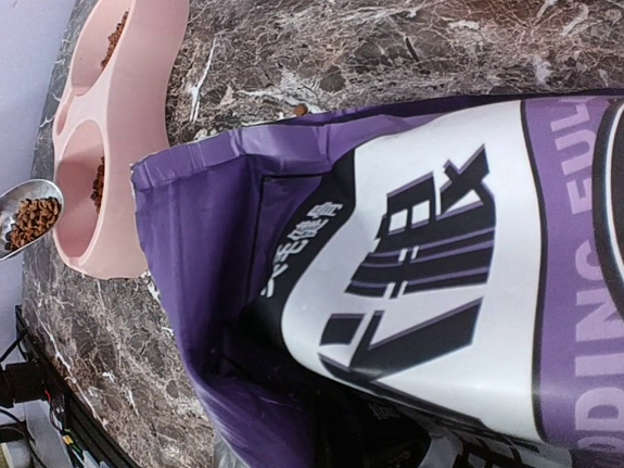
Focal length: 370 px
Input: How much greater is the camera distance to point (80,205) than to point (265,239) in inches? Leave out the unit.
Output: 8.4
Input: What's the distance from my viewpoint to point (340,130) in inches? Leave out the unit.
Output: 4.0
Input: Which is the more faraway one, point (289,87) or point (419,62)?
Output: point (289,87)
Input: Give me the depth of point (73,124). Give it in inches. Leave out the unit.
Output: 11.5
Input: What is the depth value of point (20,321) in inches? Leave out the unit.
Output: 21.5
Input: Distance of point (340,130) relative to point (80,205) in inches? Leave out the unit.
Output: 12.7
